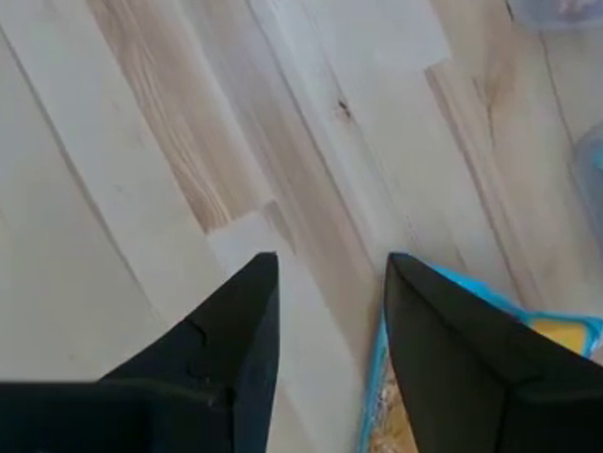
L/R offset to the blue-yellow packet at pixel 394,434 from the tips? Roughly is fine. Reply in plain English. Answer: 5 centimeters right or so.
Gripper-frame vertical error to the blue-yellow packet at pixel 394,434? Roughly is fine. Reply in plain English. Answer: I'd say 18 centimeters down.
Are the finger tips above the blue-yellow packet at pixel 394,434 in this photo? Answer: Yes.
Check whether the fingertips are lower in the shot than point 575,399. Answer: No.
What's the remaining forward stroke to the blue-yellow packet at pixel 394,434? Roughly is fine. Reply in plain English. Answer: Something like 14 centimeters.
